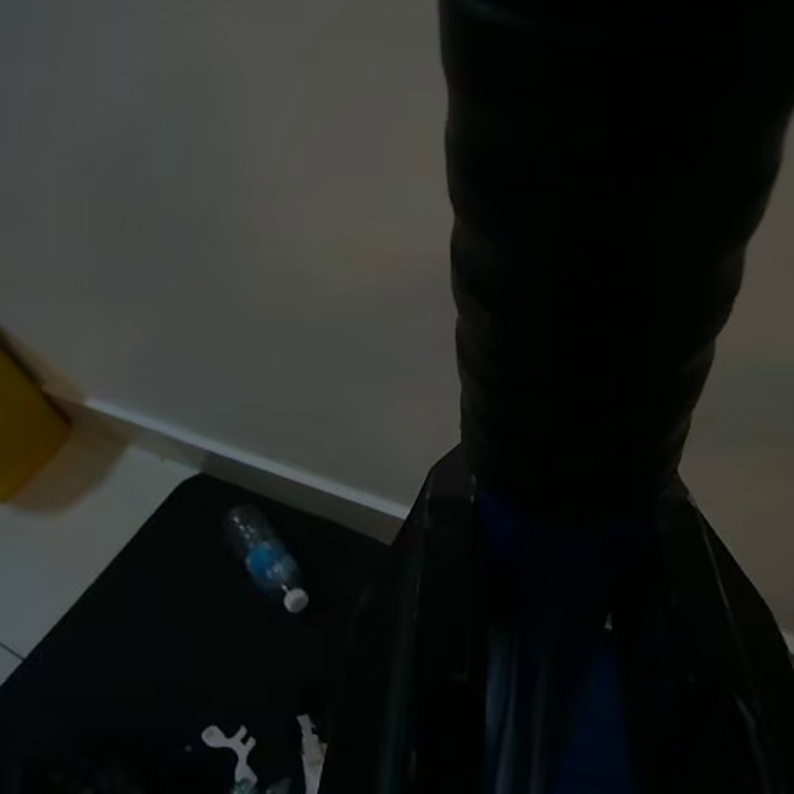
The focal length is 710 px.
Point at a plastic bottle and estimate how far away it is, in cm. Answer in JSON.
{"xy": [265, 560], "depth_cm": 94.8}
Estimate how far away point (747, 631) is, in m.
0.07
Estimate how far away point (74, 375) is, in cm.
113.3
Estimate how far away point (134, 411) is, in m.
1.13
